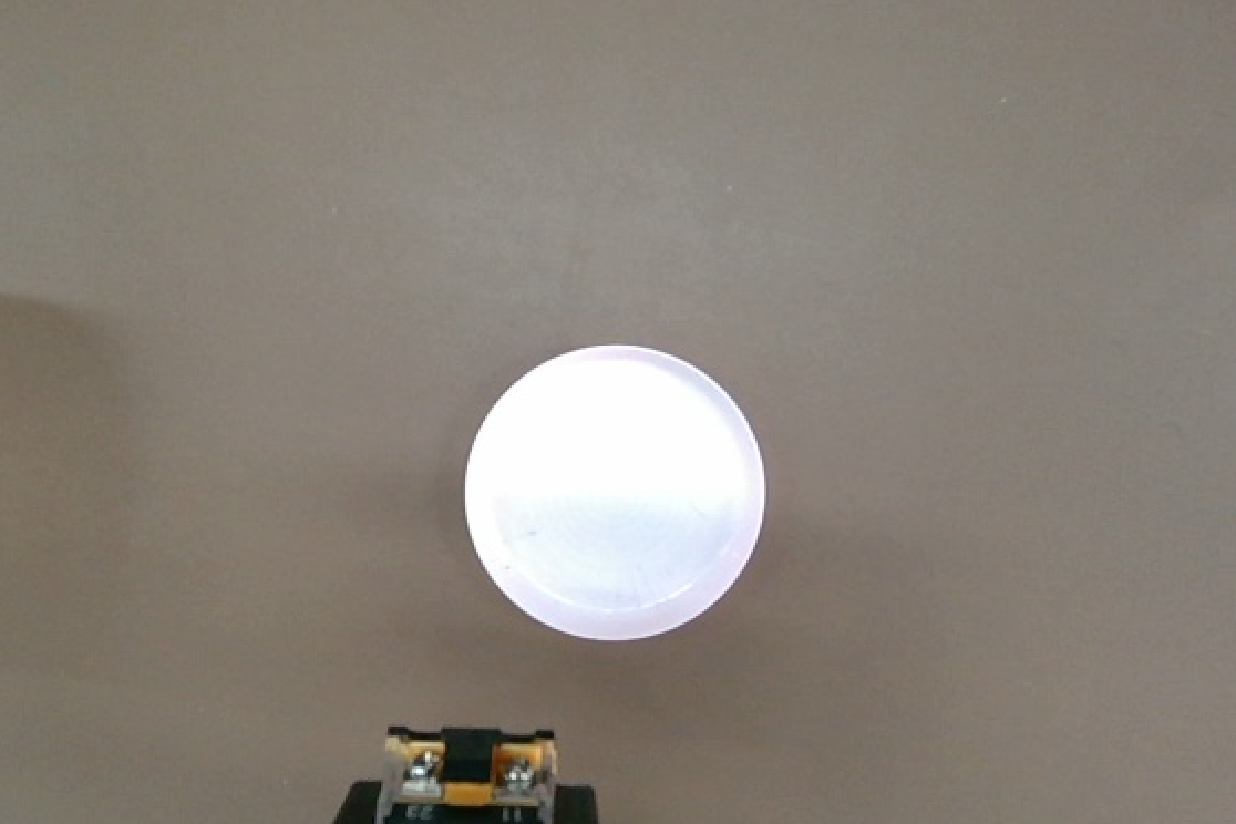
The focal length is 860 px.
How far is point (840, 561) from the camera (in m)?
0.545
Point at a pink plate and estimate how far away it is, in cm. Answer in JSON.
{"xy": [619, 492], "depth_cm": 54.1}
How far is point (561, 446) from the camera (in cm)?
53.7
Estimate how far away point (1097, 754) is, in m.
0.554
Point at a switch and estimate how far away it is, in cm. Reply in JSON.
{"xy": [468, 796], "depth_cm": 13.8}
